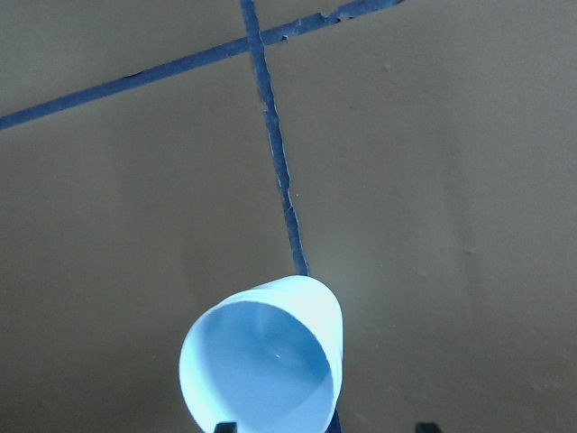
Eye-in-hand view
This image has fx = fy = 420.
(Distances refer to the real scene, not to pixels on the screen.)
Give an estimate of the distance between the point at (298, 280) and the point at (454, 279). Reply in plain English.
The distance of the point at (298, 280) from the point at (454, 279) is about 10 centimetres.
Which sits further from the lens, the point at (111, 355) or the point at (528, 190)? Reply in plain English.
Between the point at (528, 190) and the point at (111, 355), the greater distance from the camera belongs to the point at (111, 355).
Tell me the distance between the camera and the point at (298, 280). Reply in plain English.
The point at (298, 280) has a depth from the camera of 27 centimetres.
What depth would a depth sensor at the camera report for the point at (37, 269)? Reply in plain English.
Along the camera's viewing axis, the point at (37, 269) is 34 centimetres out.
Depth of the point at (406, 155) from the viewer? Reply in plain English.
The photo places the point at (406, 155) at a depth of 27 centimetres.
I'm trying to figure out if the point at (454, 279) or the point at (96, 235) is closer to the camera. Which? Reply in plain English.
Between the point at (454, 279) and the point at (96, 235), the lens is nearest to the point at (454, 279).
